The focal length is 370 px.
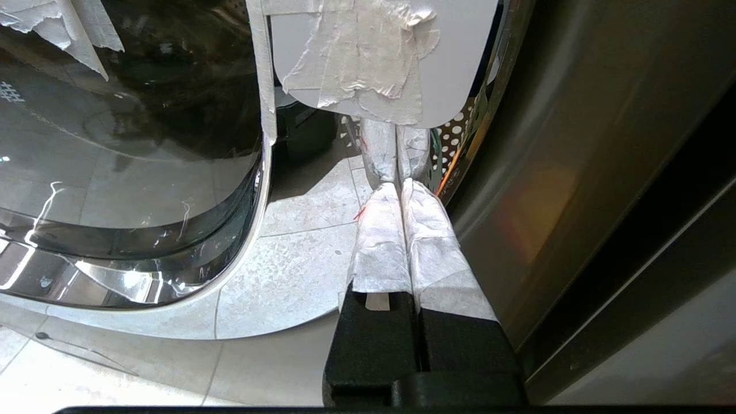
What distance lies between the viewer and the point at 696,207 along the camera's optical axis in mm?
142

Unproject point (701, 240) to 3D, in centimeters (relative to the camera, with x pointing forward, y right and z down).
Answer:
(14.5, 13.1, 1.3)

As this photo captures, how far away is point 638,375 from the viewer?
0.21 metres

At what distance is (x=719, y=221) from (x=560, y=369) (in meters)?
0.16

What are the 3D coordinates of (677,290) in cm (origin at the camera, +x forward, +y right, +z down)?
(16.2, 13.6, 3.7)

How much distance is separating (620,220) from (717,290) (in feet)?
0.14

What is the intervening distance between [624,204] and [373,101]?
0.408 feet

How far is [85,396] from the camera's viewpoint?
56.6 cm

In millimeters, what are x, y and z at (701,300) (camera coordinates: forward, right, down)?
(155, 140, 40)

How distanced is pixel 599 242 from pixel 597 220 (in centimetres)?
1.9

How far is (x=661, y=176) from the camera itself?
0.15m

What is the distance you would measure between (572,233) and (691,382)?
3.98 inches

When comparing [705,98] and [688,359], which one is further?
[688,359]

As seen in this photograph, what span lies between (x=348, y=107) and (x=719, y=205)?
0.14 meters

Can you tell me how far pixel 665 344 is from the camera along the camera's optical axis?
18.3 centimetres

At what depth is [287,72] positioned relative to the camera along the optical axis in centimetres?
12.8

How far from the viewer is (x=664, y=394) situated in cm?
20.7

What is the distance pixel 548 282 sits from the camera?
21.8 centimetres

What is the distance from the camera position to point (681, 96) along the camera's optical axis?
123 millimetres
